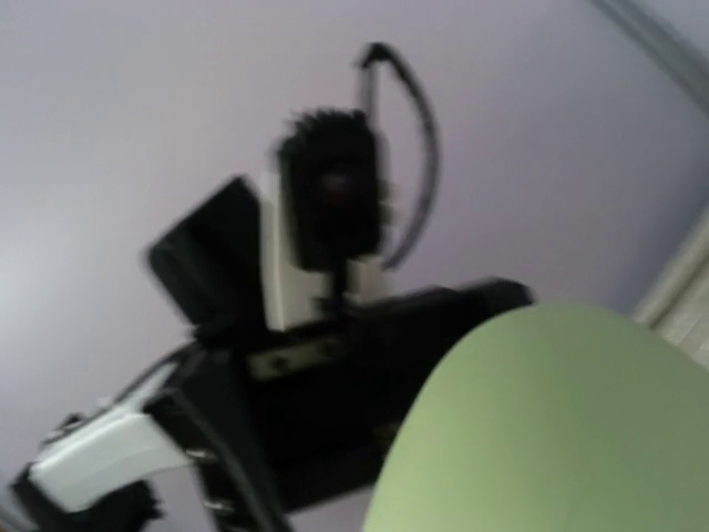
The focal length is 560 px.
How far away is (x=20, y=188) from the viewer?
0.640m

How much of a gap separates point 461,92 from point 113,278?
1.558 ft

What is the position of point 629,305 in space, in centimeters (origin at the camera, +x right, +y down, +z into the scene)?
(36.9, 5.1, 69.5)

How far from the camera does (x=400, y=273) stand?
67.8 cm

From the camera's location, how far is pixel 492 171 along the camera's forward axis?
0.661 meters

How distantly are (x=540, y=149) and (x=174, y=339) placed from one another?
0.504m

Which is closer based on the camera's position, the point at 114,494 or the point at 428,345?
the point at 428,345

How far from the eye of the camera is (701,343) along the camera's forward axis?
51.8 cm

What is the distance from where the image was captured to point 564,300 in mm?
694

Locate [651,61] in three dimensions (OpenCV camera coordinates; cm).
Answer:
(38.6, -26.1, 64.5)

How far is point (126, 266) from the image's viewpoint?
0.661m

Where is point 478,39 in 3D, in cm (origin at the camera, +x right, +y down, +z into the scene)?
(15.3, -26.8, 63.2)

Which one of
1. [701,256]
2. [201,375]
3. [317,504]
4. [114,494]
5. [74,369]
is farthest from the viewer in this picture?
[74,369]

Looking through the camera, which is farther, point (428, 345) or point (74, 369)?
point (74, 369)

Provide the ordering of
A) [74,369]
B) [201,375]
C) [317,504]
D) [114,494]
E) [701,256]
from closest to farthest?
[201,375] → [317,504] → [114,494] → [701,256] → [74,369]

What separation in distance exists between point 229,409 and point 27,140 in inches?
24.26

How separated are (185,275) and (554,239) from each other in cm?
52.7

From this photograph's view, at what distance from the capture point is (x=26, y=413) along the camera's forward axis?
0.694 meters

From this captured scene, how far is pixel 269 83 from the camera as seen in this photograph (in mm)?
631

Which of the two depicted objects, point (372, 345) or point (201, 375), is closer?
point (201, 375)

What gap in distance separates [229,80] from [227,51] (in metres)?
0.034

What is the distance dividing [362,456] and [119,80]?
1.902 feet

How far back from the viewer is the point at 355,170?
0.604 feet
